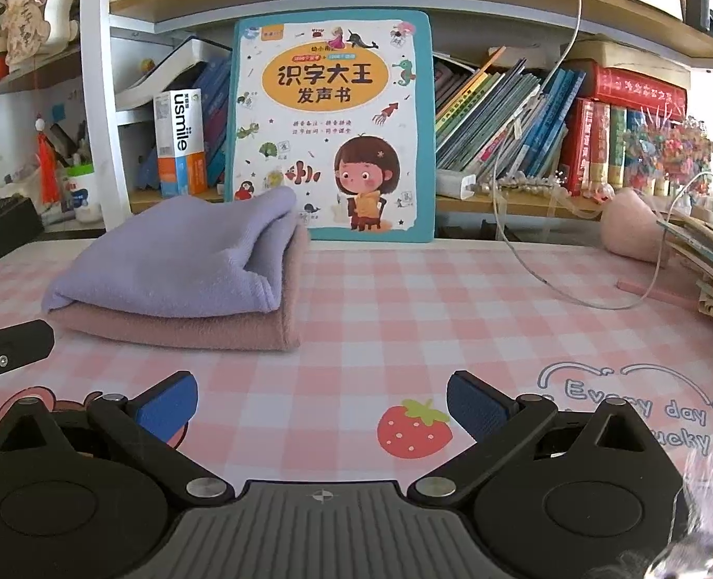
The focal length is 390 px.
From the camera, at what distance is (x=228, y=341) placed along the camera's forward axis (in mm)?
237

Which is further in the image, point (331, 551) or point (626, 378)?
point (626, 378)

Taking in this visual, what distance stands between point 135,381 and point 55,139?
727 mm

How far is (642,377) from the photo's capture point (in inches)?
8.25

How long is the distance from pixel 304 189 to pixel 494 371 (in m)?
0.295

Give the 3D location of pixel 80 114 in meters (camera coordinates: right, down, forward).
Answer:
(-0.625, -0.405, 0.662)

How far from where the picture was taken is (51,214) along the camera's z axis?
1.792 ft

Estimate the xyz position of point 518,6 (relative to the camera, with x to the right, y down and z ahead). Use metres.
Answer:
(0.236, -0.387, 0.402)

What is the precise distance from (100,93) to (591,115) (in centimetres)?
66.1

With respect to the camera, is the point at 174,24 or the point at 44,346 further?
the point at 174,24

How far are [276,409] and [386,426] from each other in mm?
60

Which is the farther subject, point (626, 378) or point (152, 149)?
point (152, 149)

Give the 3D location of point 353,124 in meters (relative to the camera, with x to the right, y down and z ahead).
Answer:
(-0.001, -0.185, 0.412)

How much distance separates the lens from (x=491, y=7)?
0.411 m

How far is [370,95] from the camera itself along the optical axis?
1.329 feet

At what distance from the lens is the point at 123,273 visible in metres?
0.232

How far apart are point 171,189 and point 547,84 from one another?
1.775ft

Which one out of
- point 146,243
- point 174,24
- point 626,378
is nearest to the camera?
point 626,378

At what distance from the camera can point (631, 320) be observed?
0.275 metres

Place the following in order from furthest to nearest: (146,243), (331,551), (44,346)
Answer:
(146,243)
(44,346)
(331,551)

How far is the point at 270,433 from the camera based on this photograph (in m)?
0.185

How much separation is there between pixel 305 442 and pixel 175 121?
0.424m

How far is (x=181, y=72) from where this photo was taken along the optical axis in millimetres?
412
